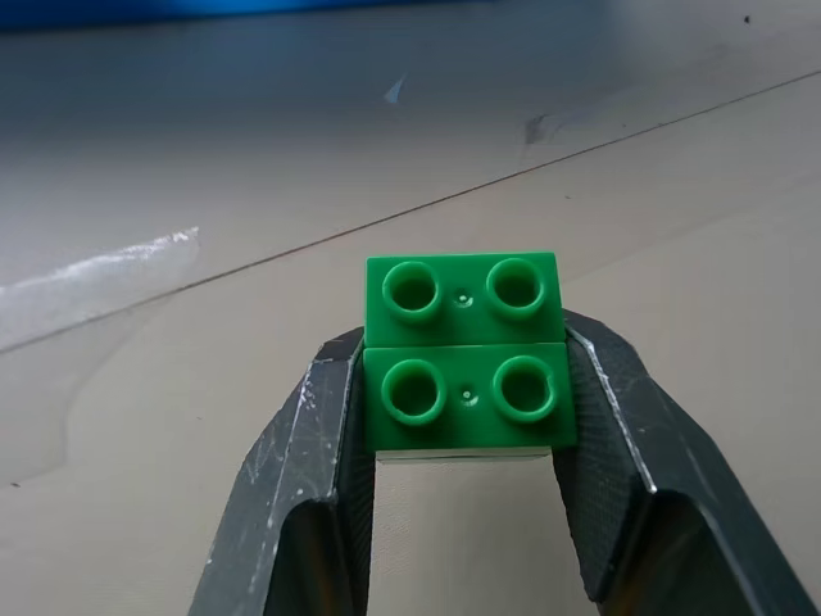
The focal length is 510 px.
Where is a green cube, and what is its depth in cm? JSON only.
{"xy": [434, 300], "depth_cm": 8.3}
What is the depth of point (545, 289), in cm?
8.4
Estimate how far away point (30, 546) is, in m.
0.116
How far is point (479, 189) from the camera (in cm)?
17.1
